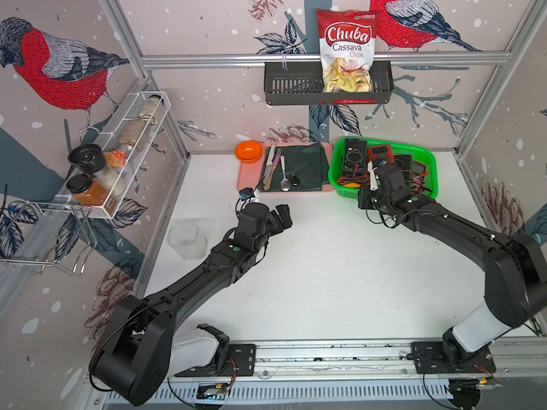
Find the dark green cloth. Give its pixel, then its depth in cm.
(307, 162), 118.3 cm
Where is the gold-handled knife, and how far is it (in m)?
(267, 186), 1.106 m
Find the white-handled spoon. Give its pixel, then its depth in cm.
(285, 183), 112.2 cm
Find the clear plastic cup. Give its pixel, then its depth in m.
(185, 237), 0.905 m
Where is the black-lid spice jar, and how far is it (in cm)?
(89, 158), 62.7 cm
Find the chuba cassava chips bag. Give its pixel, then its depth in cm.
(346, 39), 82.9 cm
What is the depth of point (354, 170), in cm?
99.3
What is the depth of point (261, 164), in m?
1.19
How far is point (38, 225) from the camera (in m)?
0.59
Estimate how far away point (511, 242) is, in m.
0.48
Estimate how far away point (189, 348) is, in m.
0.55
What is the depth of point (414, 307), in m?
0.84
